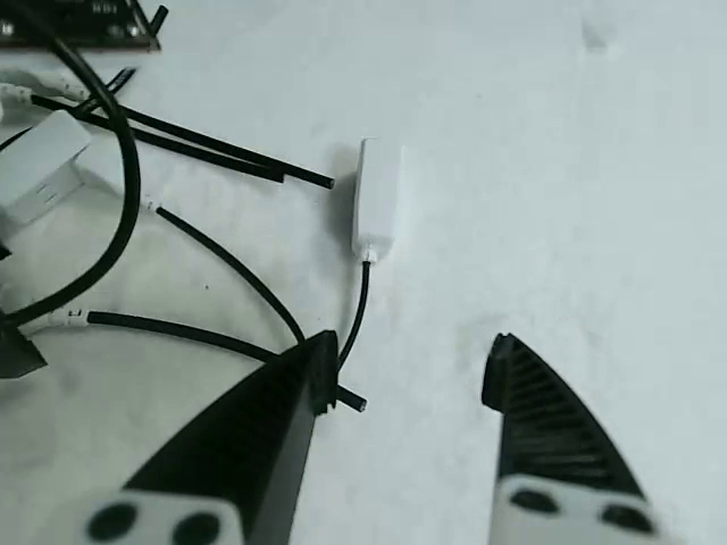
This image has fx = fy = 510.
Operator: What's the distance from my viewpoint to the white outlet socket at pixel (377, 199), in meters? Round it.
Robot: 0.22 meters
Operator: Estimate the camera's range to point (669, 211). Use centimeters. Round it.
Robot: 27 centimeters
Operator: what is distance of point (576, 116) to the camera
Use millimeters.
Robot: 283 millimeters
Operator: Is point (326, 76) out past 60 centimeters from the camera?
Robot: no
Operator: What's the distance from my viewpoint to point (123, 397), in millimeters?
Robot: 214 millimeters
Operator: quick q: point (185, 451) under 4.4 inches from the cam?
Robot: yes
